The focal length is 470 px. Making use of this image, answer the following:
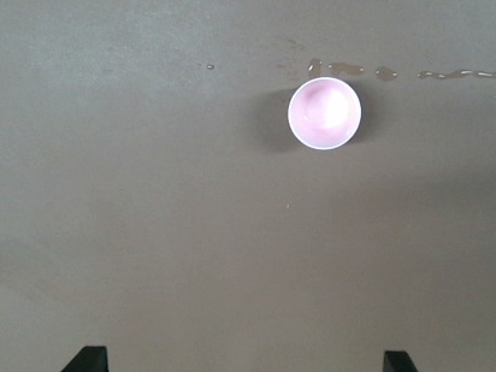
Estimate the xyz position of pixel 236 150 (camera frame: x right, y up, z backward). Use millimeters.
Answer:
(-14, 44, -601)

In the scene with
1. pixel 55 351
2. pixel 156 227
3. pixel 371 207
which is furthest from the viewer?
pixel 55 351

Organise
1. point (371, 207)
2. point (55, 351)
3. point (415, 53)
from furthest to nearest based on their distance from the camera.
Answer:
point (55, 351) > point (371, 207) > point (415, 53)

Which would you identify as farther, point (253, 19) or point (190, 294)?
point (190, 294)

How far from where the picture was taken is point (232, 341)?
0.670 metres

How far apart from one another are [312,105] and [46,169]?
1.181 ft

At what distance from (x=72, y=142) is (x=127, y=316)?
0.256 metres

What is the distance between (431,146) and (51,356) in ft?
2.047

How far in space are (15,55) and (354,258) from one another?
506 millimetres

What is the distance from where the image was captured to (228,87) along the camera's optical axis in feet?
1.911

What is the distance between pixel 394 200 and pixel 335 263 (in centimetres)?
11.5

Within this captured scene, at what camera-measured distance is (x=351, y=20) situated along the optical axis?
548 mm

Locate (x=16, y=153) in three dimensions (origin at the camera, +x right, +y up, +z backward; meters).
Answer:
(-0.305, 0.043, -0.634)

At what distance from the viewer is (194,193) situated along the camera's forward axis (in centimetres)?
62.1

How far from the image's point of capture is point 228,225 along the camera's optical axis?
627 mm

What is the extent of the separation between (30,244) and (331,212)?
1.376 ft

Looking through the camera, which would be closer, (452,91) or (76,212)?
(452,91)

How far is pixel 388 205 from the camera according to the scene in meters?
0.597

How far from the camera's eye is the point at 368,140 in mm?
580

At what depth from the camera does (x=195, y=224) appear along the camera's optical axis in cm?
63.2

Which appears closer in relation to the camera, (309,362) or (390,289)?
(390,289)

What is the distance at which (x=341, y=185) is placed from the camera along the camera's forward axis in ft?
1.960

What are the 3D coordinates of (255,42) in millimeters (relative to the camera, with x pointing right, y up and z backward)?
(10, 172, -566)
